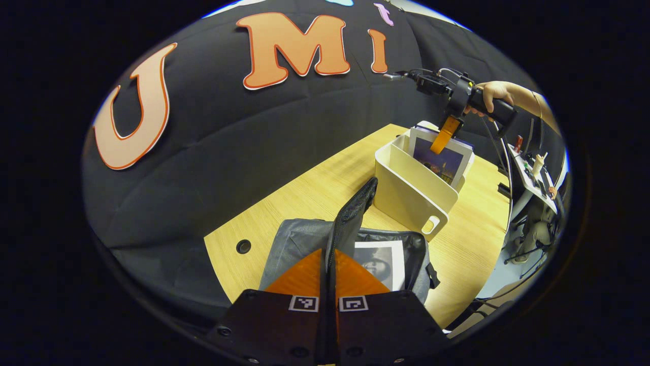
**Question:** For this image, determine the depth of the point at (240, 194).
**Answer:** 48.1 centimetres

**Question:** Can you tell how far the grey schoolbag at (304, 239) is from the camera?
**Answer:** 39.6 centimetres

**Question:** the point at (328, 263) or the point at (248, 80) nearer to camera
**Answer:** the point at (328, 263)

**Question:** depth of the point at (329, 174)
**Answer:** 61.5 centimetres

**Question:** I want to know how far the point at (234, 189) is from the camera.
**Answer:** 45.1 centimetres

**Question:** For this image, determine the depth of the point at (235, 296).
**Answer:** 29.8 centimetres

